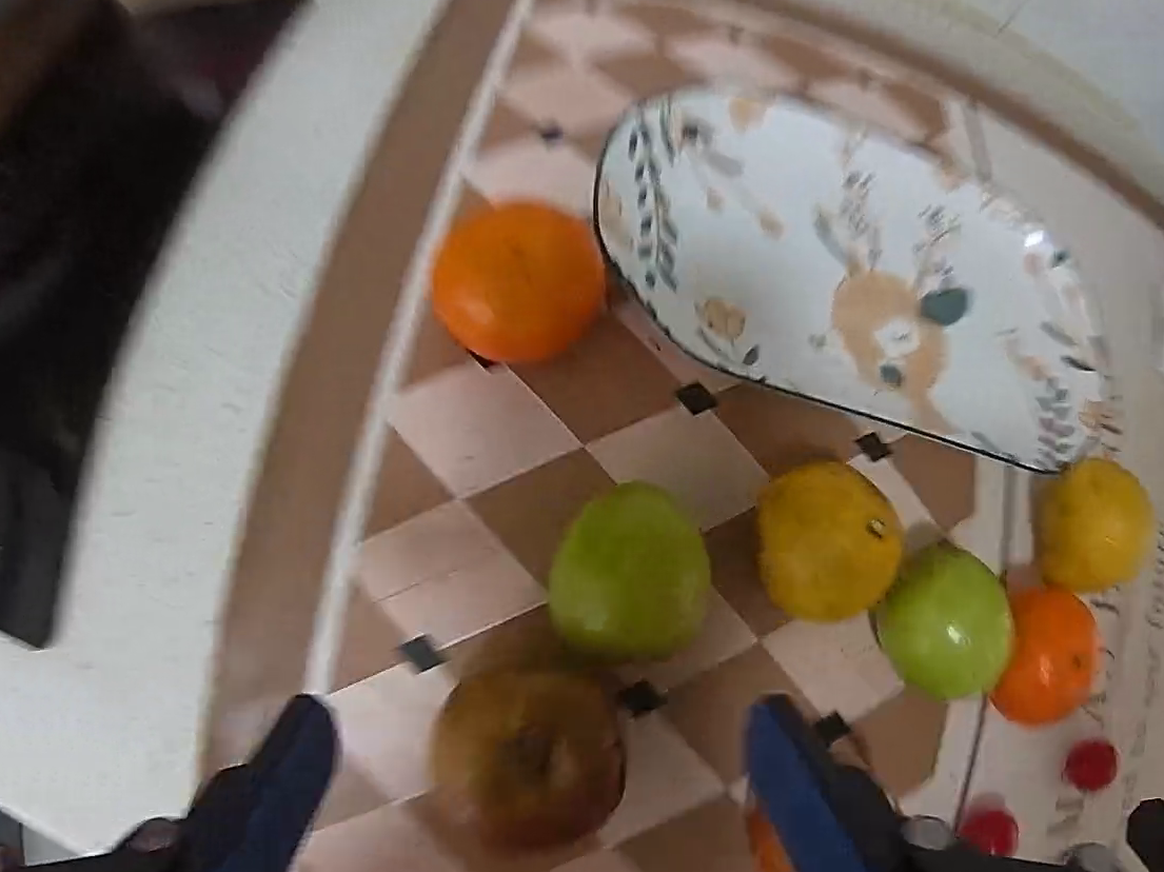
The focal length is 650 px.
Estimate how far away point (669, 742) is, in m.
0.229
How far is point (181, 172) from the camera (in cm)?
25.8
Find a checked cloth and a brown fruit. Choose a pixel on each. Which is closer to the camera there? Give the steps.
Checked cloth: at (492, 444), depth ≈ 24.3 cm
Brown fruit: at (529, 757), depth ≈ 17.9 cm
Compare the depths: 17.9 < 24.3
Closer to the camera: brown fruit
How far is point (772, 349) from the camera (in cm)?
24.2
